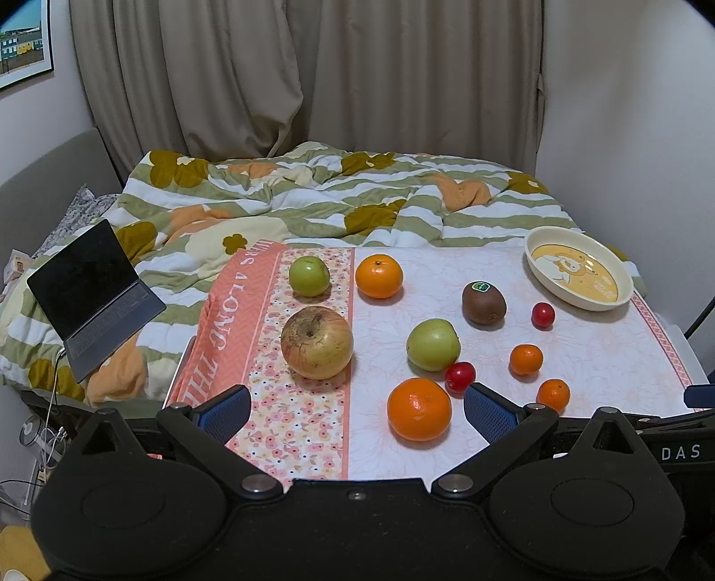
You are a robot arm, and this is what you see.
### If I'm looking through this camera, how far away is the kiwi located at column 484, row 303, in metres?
0.369 m.

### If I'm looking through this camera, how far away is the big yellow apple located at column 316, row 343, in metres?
0.304 m.

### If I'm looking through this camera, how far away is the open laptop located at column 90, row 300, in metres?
0.685 m.

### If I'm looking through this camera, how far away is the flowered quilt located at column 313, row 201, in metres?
0.980 m.

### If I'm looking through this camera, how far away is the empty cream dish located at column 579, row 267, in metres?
0.466 m.

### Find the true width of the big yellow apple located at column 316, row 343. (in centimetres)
About 7.0 cm.

